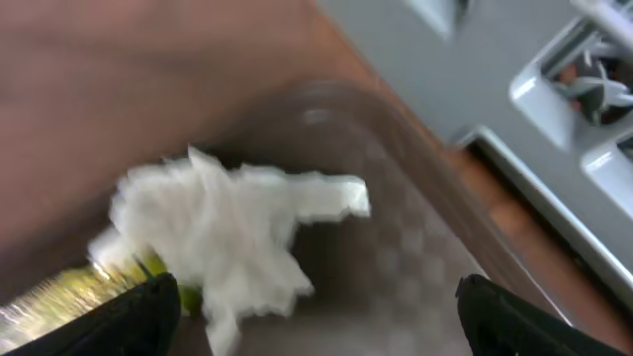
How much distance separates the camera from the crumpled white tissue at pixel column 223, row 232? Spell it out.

fourteen centimetres

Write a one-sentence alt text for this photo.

A blurry close-up from a gripper camera shows a crumpled white item on a dark tray, with a grey plastic object on the brown surface beside it.

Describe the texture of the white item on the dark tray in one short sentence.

It looks crumpled and creased, with jagged, pointed edges.

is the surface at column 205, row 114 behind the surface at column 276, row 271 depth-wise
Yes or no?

yes

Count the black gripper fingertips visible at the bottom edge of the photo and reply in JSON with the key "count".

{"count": 2}

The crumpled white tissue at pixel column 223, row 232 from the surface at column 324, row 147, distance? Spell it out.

eight centimetres

